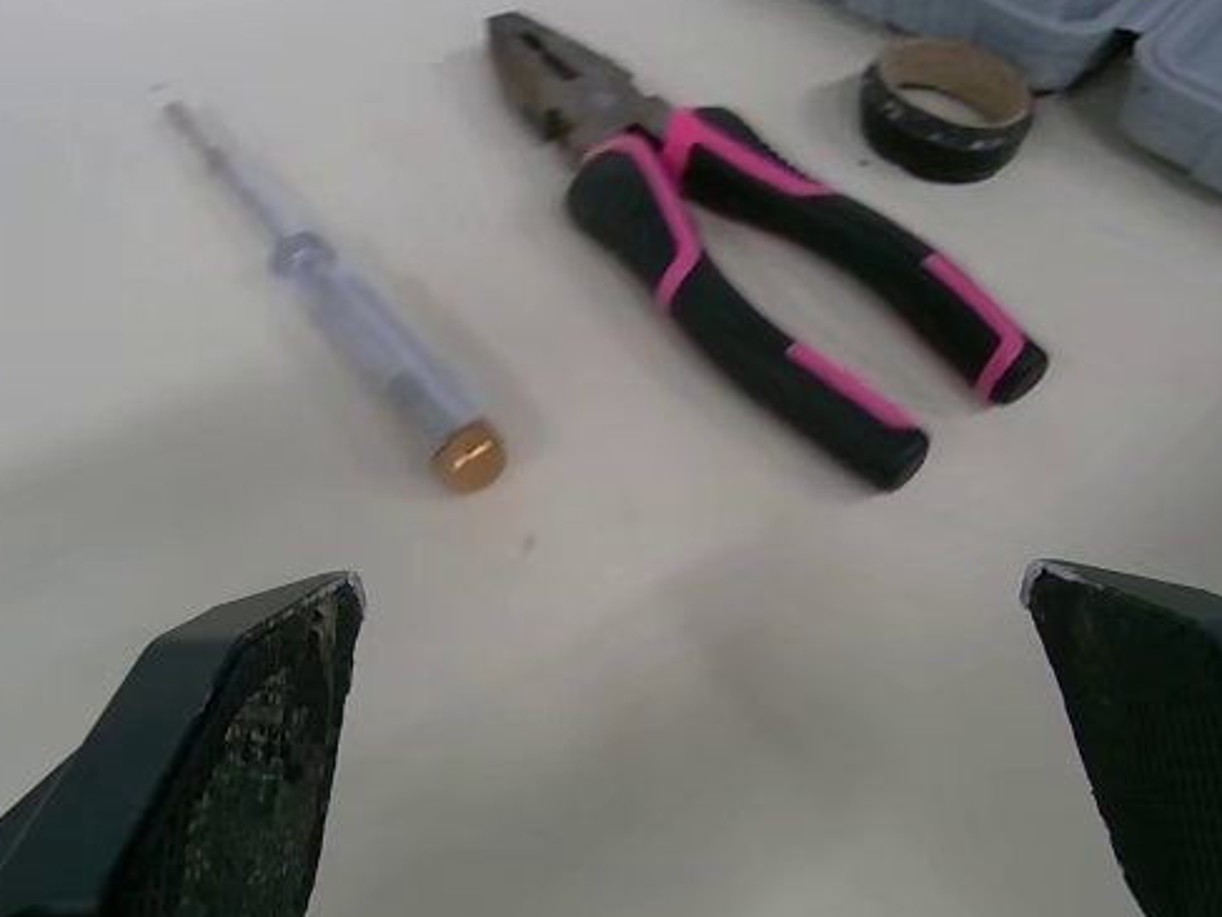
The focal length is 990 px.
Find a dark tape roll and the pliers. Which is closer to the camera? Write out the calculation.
Dark tape roll: at (935, 146), depth ≈ 22.7 cm
Pliers: at (639, 151), depth ≈ 20.5 cm
Comparison: 20.5 < 22.7
Closer: pliers
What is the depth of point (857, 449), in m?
0.176
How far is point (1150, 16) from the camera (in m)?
0.248
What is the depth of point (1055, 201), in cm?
22.3
